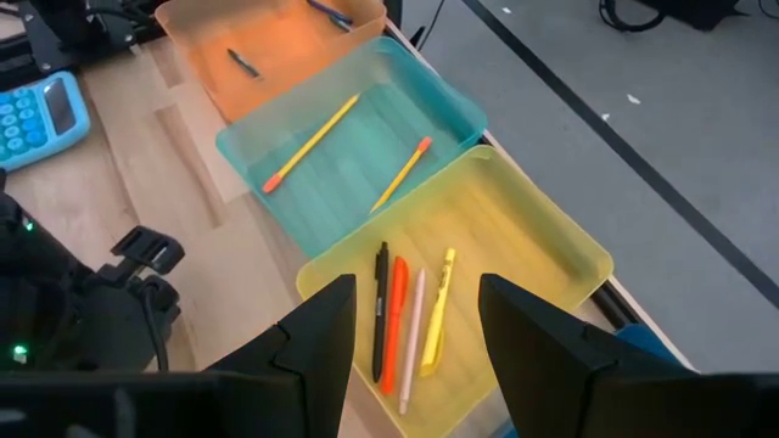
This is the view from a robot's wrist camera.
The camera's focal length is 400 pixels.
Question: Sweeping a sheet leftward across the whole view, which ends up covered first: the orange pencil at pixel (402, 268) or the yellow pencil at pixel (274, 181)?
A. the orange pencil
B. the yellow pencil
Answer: A. the orange pencil

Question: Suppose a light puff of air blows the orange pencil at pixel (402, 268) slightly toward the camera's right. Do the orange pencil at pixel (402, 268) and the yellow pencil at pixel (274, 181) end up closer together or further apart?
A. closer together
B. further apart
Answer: B. further apart

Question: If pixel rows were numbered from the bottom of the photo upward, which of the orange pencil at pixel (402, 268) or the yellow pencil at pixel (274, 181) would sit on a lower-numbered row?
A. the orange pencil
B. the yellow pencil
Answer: A. the orange pencil

